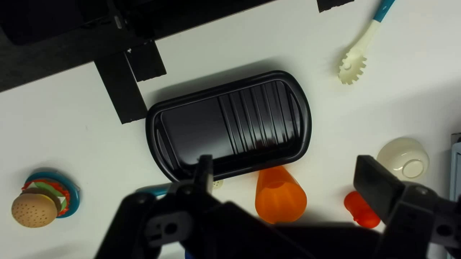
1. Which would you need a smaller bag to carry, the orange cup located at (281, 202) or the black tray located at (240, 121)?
the orange cup
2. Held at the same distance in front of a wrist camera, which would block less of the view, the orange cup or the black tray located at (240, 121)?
the orange cup
